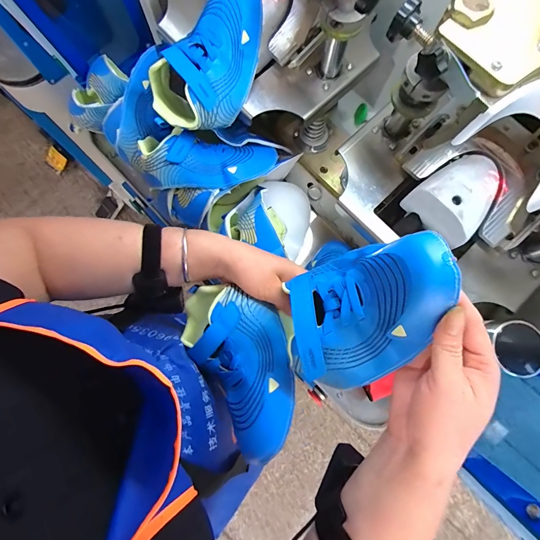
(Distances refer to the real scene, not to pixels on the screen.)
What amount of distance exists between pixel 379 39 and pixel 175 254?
532mm

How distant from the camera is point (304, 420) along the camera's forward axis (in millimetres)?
1326

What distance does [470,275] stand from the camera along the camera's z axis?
0.43m

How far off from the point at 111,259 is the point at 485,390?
0.36 metres

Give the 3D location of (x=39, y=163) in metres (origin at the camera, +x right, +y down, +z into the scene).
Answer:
(-1.075, -0.496, 1.532)

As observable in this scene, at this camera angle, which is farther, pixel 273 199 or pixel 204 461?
pixel 273 199

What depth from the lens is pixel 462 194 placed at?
0.40 meters

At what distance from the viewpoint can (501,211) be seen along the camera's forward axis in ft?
1.36

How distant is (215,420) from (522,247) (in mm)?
454

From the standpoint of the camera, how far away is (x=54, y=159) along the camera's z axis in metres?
1.48

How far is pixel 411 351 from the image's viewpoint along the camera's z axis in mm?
278

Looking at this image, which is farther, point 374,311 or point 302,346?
point 302,346

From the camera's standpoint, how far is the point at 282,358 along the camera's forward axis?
357mm

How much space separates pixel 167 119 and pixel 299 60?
0.20 metres

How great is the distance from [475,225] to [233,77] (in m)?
0.37

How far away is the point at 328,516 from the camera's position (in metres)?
0.29

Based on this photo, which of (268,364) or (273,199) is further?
(273,199)

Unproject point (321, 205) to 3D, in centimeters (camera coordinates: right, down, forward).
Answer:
(9.9, -12.5, 63.8)

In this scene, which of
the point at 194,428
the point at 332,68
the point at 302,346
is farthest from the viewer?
the point at 332,68

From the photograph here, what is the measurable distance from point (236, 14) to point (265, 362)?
429 mm

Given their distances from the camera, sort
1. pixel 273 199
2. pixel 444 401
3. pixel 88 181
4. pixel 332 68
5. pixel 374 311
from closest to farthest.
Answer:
pixel 444 401, pixel 374 311, pixel 332 68, pixel 273 199, pixel 88 181

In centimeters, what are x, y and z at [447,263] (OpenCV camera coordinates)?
(13.1, -0.5, 24.2)

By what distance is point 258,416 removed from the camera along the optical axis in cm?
34.1
